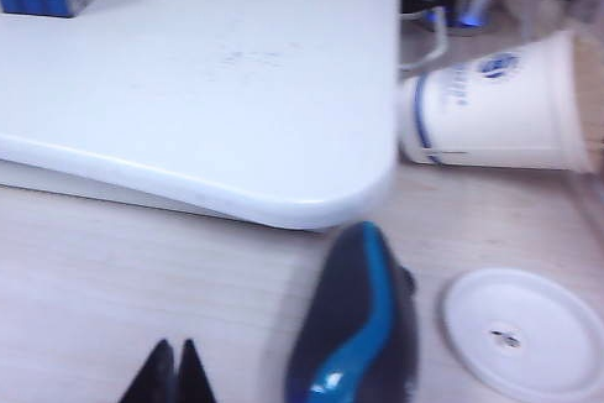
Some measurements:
> Which side of the white lid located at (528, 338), right or left from the camera's view, can a gripper come in from sideways with no risk of bumping the blue-black mouse?
[1] right
[2] left
1
> If the paper cup were pushed sideways toward the image's nearest edge, would it go right or left?
[1] left
[2] right
2
> Reading this photo left to right like a line of text, which comes first, the blue-black mouse or the white lid?
[1] the white lid
[2] the blue-black mouse
2
> Were the paper cup moved across to the gripper's other side, would it appear left of the gripper in the image?
[1] no
[2] yes
2
